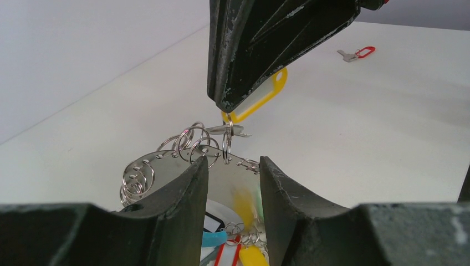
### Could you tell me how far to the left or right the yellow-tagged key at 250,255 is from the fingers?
Best guess: 1.6 cm right.

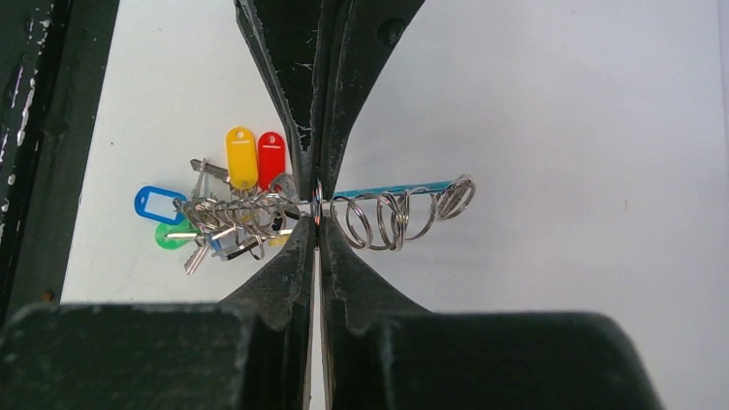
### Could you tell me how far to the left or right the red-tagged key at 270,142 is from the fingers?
Best guess: 3.8 cm left.

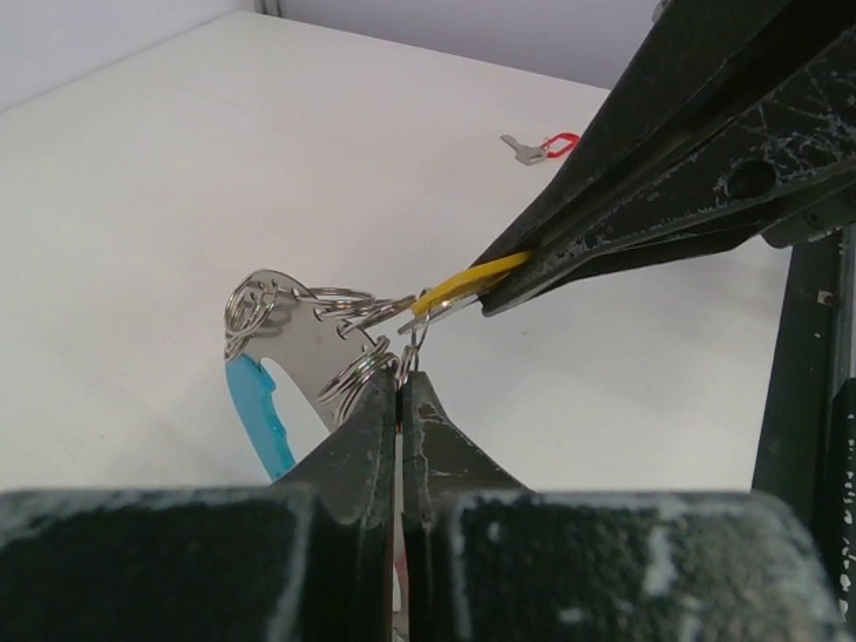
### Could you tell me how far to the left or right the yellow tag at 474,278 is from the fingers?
Best guess: 1.9 cm right.

